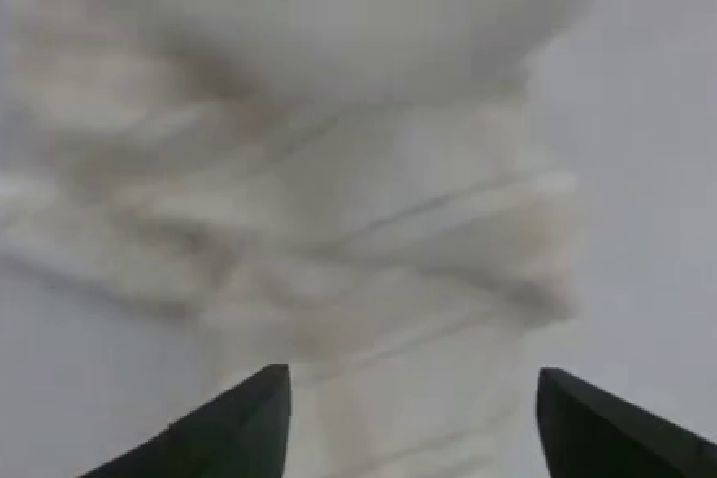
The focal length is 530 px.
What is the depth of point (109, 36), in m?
0.25
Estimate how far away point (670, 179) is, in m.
0.28
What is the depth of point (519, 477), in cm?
21.9
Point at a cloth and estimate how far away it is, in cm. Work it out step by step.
Location: (332, 226)
Edge pixels: (14, 257), (518, 347)
Apparent size = sqrt((518 - 14)^2 + (347 - 257)^2) = 512 px
True size ≈ 21.6 cm
Depth = focal length * true size / apparent size = 530 * 21.6 / 512 = 22.4 cm
